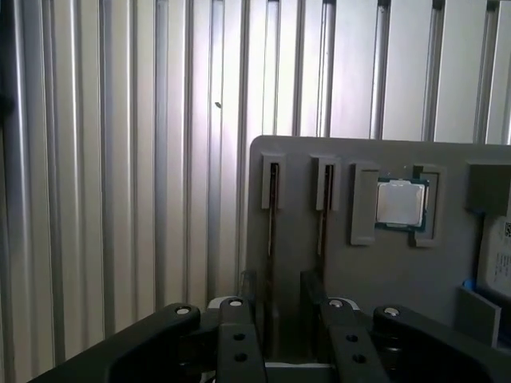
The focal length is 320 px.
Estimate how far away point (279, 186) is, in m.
0.216
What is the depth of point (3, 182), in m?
0.234
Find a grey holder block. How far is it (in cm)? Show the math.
Pixel: (366, 171)
Opposite edges: (363, 245), (365, 163)
Apparent size = √((365 − 363)² + (245 − 163)²) = 82 px
Actual size ≈ 5.8 cm
Depth = focal length × actual size / apparent size = 320 × 5.8 / 82 = 22.6 cm
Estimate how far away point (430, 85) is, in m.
0.228
